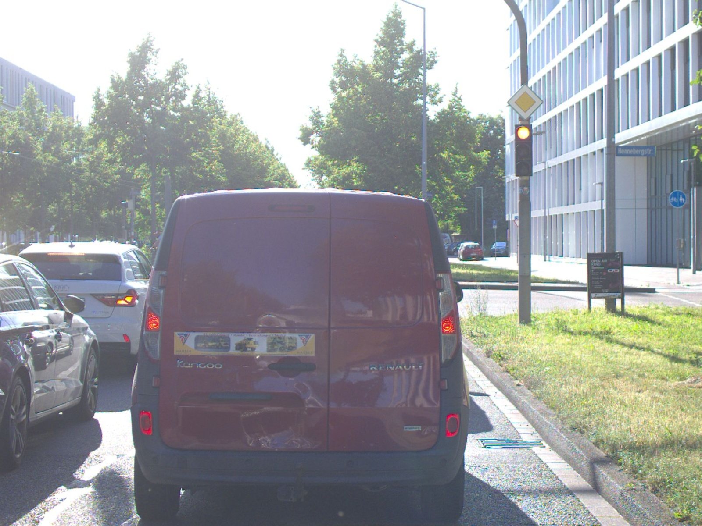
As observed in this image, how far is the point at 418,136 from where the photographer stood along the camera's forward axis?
67.0 metres

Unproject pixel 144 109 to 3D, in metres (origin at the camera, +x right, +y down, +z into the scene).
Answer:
(-9.24, -6.83, 67.32)

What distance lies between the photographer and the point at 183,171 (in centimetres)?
7118

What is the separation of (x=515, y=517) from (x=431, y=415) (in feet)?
4.26

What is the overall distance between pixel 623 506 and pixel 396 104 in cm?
5798

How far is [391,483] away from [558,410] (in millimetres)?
5415

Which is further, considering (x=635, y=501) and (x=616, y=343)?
(x=616, y=343)

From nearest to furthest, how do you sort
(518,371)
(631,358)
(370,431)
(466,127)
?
(370,431), (518,371), (631,358), (466,127)

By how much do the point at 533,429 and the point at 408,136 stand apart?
180 feet

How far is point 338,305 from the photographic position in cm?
745

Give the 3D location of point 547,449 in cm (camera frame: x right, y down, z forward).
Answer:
(149, 140, 1136)

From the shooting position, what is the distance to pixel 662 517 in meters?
7.86

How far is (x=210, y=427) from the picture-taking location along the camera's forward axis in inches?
298

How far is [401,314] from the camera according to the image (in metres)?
7.50

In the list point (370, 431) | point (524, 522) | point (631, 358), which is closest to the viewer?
point (370, 431)

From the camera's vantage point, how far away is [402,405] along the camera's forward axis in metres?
7.49

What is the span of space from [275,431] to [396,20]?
62064 mm

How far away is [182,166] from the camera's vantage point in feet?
234

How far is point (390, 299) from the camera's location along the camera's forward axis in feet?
24.6

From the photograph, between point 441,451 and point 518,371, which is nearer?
point 441,451

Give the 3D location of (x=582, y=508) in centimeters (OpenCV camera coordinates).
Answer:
(136, 143, 879)

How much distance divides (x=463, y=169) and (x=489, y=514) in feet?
195

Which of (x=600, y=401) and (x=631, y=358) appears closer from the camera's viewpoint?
(x=600, y=401)
